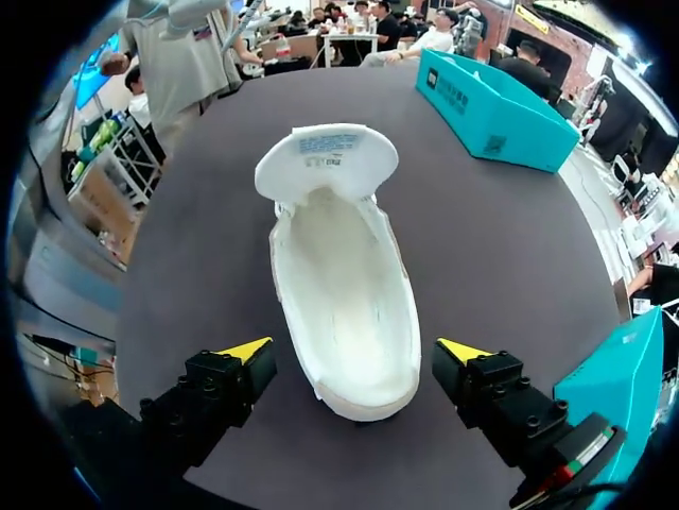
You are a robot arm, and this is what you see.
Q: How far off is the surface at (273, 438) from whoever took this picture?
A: 0.163 m
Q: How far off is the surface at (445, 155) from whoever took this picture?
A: 0.341 m
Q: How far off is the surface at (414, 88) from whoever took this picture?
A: 0.492 m
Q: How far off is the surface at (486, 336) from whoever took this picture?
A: 0.213 m
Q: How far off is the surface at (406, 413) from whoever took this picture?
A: 0.181 m
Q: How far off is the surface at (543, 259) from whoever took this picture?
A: 0.258 m
